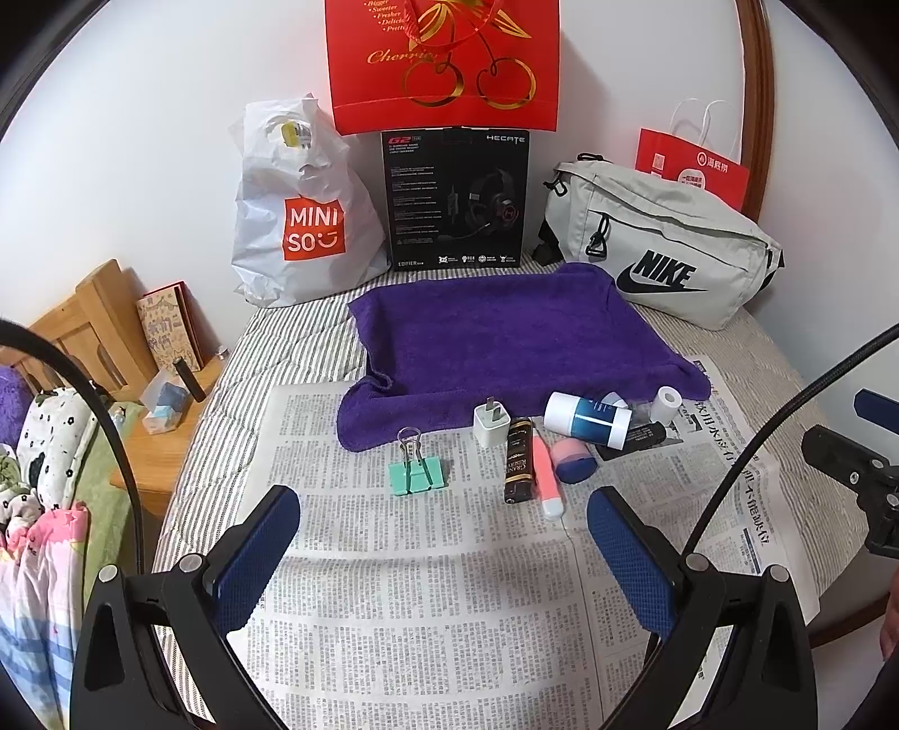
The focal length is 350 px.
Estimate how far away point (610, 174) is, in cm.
38.3
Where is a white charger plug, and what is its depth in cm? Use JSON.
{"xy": [491, 424], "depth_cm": 28.7}
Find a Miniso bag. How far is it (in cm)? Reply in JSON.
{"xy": [297, 214], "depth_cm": 38.2}
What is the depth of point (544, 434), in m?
0.310
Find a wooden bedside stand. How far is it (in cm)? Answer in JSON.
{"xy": [165, 443], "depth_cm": 51.4}
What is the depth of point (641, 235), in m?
0.398
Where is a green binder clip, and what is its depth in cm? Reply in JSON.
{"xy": [416, 474], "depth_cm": 27.3}
